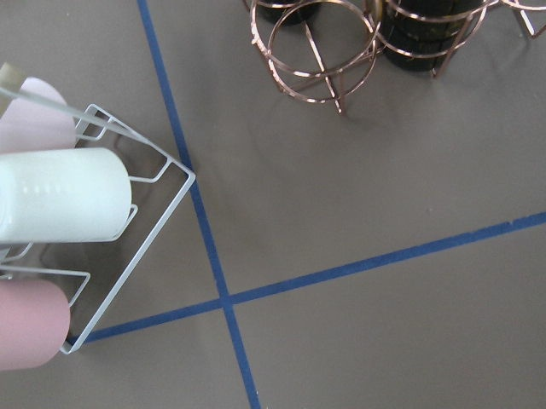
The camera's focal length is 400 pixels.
range to pixel (240, 138): 39 centimetres
farther one between pixel (43, 71) and pixel (295, 369): Pixel (43, 71)
camera depth of pixel (188, 146): 40 centimetres
distance pixel (161, 129) to pixel (188, 146): 3 centimetres
